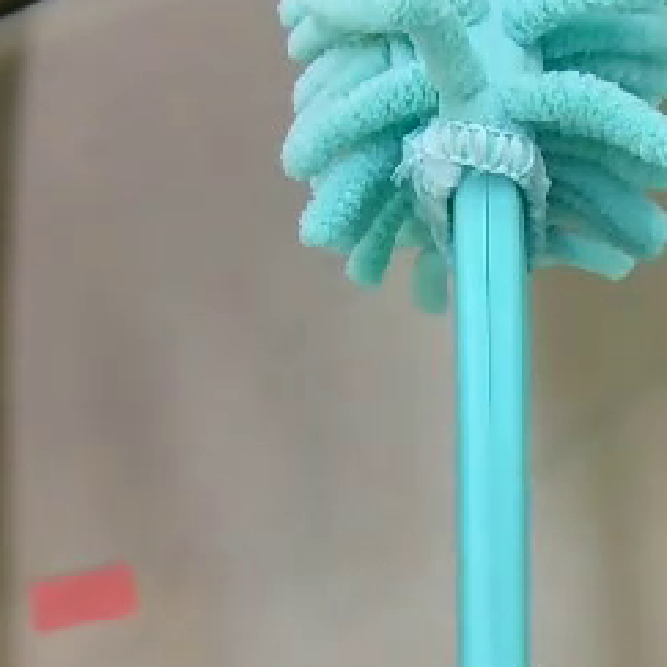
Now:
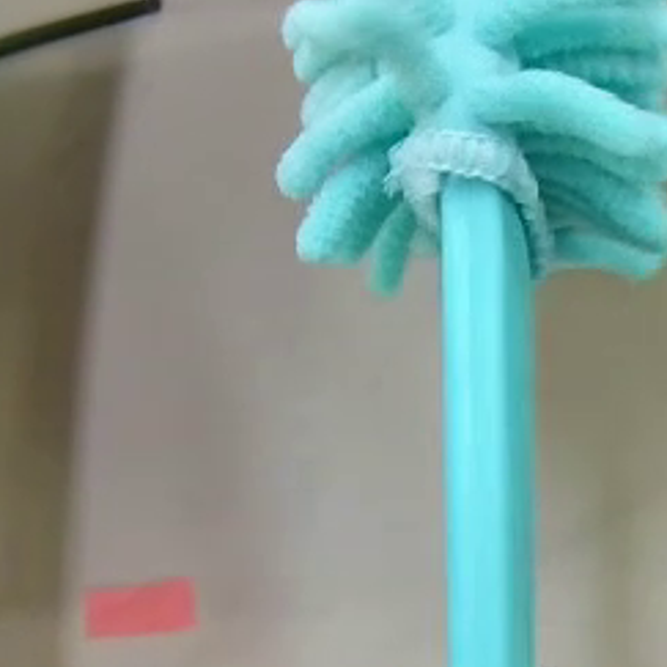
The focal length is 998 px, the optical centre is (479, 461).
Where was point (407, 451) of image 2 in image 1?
[333, 411]
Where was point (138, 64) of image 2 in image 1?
[38, 50]
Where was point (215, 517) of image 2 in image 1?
[149, 497]
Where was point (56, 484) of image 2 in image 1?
out of view
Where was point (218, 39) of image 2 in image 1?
[114, 15]
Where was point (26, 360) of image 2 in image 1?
out of view
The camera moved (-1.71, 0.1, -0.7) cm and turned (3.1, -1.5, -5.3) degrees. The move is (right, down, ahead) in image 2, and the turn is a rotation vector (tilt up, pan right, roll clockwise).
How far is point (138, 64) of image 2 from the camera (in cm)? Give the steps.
Same point in image 1: (38, 50)
Lens distortion: too large to triangulate
Depth ~ 45.8 cm
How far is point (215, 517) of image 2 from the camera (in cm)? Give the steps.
Same point in image 1: (149, 497)
Lens distortion: too large to triangulate
Depth ~ 39.3 cm
